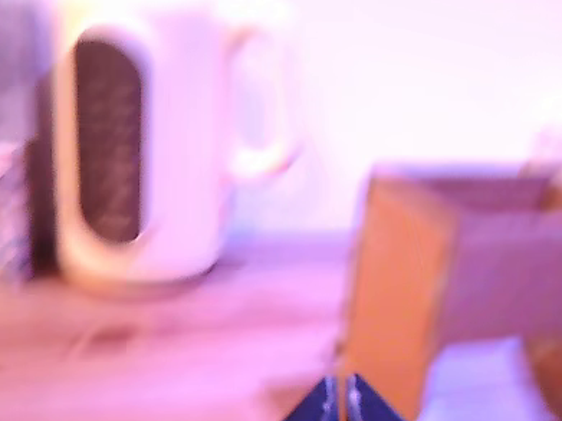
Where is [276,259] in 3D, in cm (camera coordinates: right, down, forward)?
(-0.4, 5.0, 66.3)

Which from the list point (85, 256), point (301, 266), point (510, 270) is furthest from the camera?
point (301, 266)

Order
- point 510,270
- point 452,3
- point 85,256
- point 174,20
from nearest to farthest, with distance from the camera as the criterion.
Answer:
point 510,270 < point 174,20 < point 85,256 < point 452,3

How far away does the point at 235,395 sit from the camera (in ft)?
1.45

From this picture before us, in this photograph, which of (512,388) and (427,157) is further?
(427,157)

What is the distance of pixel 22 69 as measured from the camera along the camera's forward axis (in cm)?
57.2

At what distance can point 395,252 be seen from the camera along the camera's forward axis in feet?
1.25

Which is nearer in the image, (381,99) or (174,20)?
(174,20)

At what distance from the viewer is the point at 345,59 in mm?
727

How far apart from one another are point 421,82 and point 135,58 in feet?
1.20

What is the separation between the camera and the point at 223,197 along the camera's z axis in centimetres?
61.4

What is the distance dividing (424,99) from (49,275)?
1.493 ft

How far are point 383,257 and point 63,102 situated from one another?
0.31 m

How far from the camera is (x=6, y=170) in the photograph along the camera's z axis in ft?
1.85

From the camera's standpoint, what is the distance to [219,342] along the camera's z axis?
506 mm

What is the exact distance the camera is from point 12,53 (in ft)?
1.85

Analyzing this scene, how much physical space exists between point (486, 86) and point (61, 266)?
519mm

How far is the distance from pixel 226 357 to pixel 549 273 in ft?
0.80

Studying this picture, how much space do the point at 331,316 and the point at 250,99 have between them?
0.22 meters

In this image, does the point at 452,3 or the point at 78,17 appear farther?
the point at 452,3

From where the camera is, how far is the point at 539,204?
0.47 metres

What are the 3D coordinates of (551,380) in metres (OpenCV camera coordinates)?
(0.192, 0.120, 0.447)

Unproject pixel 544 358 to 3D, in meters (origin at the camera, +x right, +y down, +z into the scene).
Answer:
(0.192, 0.108, 0.460)
